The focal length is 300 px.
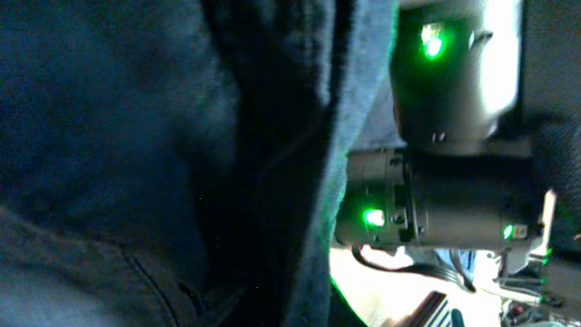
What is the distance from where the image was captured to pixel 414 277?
460 millimetres

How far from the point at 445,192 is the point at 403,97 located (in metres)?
0.049

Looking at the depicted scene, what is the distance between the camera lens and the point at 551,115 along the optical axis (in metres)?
0.097

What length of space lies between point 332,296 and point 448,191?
0.299 ft

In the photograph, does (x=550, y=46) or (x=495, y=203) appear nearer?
(x=550, y=46)

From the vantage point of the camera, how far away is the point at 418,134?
4.66 inches

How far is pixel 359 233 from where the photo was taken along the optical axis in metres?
0.157

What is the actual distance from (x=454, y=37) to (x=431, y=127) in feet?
0.107

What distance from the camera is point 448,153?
0.382 ft

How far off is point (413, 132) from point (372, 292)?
13.01 inches

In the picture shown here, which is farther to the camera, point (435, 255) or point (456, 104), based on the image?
point (435, 255)

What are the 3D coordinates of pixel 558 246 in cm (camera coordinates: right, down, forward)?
(9.4, 2.9, 10.3)

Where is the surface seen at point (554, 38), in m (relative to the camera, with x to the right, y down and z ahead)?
(0.078, -0.038, 0.087)

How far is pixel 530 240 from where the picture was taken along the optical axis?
12.1cm

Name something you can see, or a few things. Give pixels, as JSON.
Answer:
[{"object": "cloth", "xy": [136, 136]}]

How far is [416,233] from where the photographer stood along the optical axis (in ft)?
0.467

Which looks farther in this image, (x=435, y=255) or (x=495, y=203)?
(x=435, y=255)

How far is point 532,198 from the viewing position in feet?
0.388
